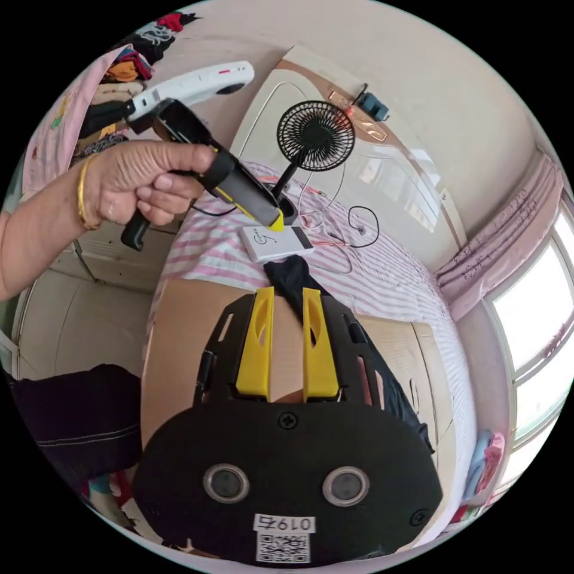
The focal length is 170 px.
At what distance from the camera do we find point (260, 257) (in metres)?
0.401

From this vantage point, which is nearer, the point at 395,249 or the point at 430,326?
the point at 430,326

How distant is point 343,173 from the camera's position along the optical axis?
2.451ft

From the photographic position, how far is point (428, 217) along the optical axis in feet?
3.322

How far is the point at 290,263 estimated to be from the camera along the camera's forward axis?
0.451m

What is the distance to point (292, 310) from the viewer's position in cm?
36.6

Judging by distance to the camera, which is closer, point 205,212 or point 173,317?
point 173,317

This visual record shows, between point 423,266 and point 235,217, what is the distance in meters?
1.874

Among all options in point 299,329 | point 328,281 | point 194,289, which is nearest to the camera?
point 194,289

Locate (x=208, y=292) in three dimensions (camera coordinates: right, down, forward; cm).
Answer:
(-14.6, 0.3, 28.9)

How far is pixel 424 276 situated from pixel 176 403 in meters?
1.873

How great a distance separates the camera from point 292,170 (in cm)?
49.9

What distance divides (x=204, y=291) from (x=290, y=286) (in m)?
0.193

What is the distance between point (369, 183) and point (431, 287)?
122.4 cm

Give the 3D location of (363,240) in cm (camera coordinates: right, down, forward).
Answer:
(41.2, -27.4, 83.8)

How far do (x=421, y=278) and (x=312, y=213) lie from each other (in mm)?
1192

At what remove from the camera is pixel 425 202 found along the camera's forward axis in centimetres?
90.7

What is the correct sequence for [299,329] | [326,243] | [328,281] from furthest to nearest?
[326,243], [328,281], [299,329]

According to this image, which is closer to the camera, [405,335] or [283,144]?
[283,144]

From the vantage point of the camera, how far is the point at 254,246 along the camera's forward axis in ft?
1.335

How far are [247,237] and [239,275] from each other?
0.123m

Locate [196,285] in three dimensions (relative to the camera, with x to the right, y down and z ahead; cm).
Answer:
(-16.9, -1.0, 28.3)

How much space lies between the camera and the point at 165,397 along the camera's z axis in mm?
168
